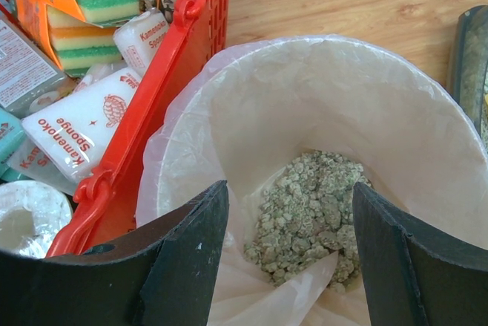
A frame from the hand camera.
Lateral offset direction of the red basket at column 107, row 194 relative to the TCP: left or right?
left

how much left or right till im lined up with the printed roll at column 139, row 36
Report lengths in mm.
left: 157 millimeters

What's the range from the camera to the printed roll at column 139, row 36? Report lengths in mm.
about 329 millimeters

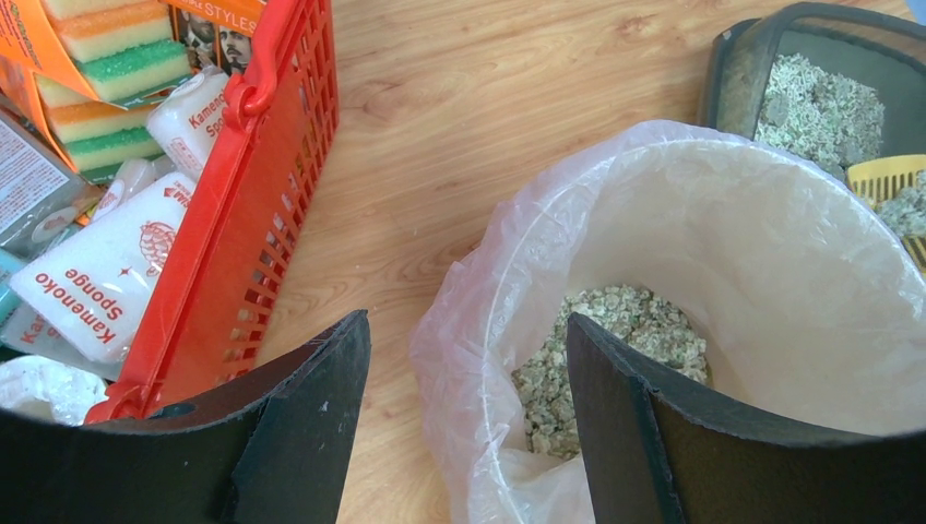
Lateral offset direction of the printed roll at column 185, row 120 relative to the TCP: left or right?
left

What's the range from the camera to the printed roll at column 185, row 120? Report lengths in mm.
about 302 millimeters

